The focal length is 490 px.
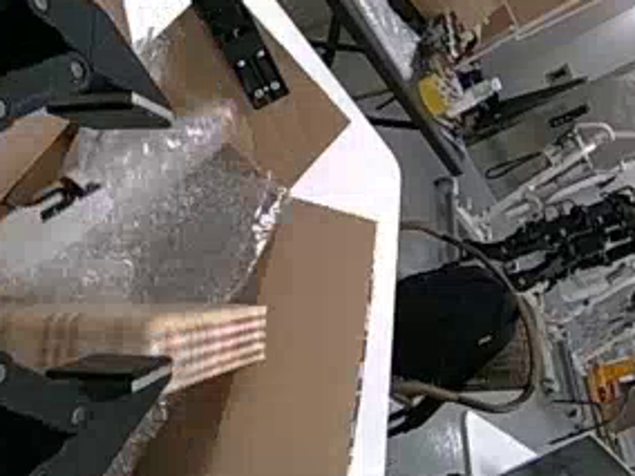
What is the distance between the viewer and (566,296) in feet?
14.738

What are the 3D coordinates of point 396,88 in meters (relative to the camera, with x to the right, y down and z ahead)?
(0.213, -0.398, 1.273)

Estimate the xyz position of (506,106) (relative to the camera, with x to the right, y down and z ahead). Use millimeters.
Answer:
(1841, -1290, 4529)

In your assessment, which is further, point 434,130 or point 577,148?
point 577,148

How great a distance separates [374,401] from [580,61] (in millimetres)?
5045

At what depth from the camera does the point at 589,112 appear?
4201 millimetres

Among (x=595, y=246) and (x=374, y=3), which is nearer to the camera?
(x=374, y=3)

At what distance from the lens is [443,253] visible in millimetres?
3175

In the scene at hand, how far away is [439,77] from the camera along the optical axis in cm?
138.1

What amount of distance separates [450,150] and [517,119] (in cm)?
334.2

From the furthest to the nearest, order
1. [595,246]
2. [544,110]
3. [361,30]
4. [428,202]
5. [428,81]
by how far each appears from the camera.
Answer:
[544,110] > [428,202] > [595,246] > [428,81] > [361,30]

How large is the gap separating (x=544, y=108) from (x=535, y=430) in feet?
9.178

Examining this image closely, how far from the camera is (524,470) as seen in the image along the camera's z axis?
922mm

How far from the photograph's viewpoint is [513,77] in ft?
15.288

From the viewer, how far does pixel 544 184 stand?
134.45 inches

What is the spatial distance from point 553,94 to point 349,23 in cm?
374.9

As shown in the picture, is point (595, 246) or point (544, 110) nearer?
point (595, 246)

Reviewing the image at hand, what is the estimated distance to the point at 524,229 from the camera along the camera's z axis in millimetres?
2793

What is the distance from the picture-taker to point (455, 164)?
4.749ft

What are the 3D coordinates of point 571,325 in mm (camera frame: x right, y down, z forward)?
(2545, 878, 4576)

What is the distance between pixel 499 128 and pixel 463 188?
1171 millimetres

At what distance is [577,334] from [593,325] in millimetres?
183

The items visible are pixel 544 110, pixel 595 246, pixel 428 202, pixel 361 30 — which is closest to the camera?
pixel 361 30
